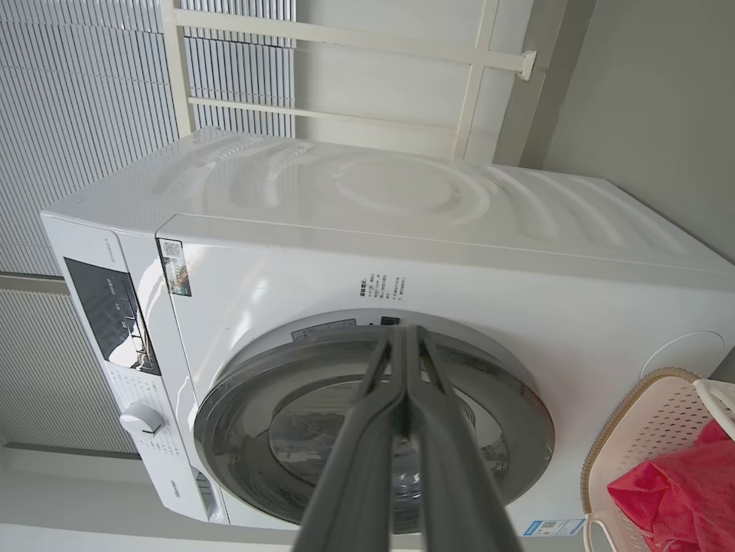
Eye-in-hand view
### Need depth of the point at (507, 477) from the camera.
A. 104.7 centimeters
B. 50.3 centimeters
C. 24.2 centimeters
B

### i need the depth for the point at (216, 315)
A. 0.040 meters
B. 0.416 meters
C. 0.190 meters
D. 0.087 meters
B

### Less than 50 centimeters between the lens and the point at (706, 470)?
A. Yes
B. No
A

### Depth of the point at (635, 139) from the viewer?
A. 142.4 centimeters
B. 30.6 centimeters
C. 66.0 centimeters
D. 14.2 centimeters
C

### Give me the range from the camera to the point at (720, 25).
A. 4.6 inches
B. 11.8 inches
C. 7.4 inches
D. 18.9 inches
D

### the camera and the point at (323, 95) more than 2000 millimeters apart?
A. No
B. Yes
A

